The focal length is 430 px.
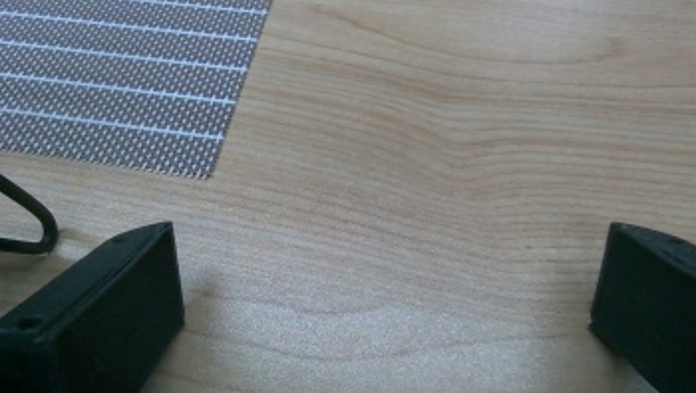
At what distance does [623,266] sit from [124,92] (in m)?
0.133

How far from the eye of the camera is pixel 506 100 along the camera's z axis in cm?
12.6

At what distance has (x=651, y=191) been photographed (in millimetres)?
112

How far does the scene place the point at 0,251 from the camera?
0.093 meters

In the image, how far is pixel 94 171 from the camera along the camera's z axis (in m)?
0.114

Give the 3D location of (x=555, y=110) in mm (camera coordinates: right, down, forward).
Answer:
(60, -25, 125)

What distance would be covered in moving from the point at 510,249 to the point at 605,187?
0.033 meters

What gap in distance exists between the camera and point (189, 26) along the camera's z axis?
14.0 centimetres

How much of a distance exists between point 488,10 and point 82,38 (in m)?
0.131

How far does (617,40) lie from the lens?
0.452 ft

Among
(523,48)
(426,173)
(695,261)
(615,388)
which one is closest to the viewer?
(695,261)

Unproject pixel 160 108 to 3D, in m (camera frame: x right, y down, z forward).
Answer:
(-0.054, -0.025, 0.124)

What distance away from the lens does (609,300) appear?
8.0cm

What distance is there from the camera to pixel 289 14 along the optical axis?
143 millimetres

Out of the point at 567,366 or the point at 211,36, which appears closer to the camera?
the point at 567,366

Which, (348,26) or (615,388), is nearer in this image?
(615,388)

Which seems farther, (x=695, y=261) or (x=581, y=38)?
(x=581, y=38)

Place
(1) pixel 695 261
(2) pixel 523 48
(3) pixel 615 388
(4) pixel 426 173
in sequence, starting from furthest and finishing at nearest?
(2) pixel 523 48 > (4) pixel 426 173 > (3) pixel 615 388 > (1) pixel 695 261

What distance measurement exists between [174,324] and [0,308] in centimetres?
4.3

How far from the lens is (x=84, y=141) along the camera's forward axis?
0.119 metres

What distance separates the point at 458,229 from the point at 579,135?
4.7cm

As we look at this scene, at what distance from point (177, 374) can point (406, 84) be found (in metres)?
0.097

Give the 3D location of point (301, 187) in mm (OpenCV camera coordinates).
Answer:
(-12, -2, 112)
